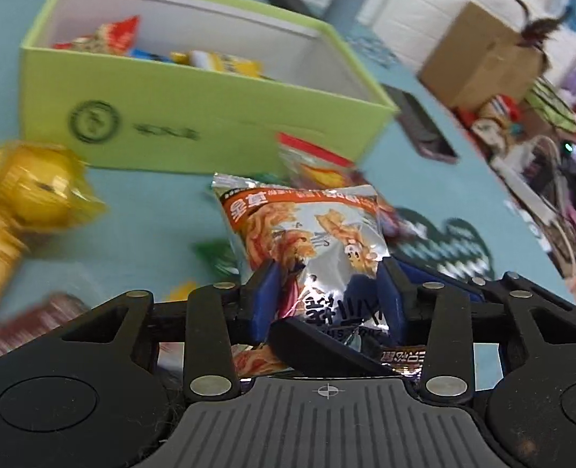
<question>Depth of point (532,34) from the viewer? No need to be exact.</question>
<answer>74 centimeters</answer>
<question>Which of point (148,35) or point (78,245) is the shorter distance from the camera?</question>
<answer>Point (78,245)</answer>
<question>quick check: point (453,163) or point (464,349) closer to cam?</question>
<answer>Point (464,349)</answer>
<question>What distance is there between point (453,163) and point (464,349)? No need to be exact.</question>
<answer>49 centimeters</answer>
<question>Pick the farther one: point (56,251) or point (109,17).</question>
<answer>Point (109,17)</answer>
